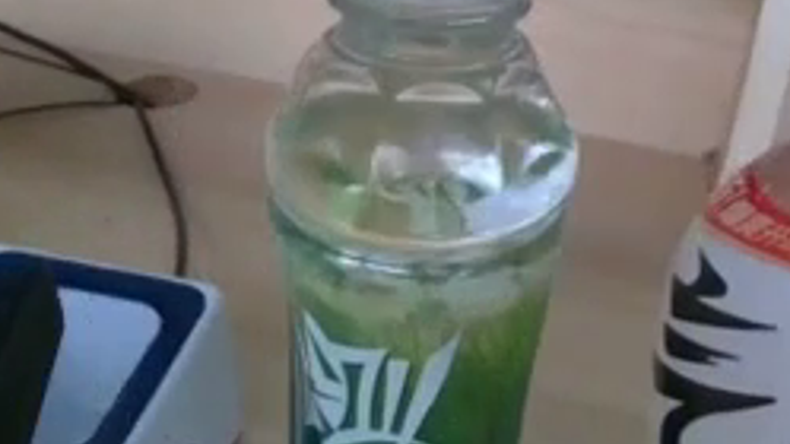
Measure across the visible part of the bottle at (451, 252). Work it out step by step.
Physical span ≈ 5.6 cm
Opposite edges: (283, 252), (556, 252)
Apparent span = 556 - 283 = 273 px
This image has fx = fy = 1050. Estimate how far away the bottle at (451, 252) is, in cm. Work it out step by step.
Depth = focal length * physical span / apparent span = 1050 * 5.6 / 273 = 21.5 cm
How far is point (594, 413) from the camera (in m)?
0.401
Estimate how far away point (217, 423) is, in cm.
35.8
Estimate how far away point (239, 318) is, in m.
0.451
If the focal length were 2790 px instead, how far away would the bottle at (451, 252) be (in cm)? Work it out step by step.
Depth = focal length * physical span / apparent span = 2790 * 5.6 / 273 = 57.2 cm
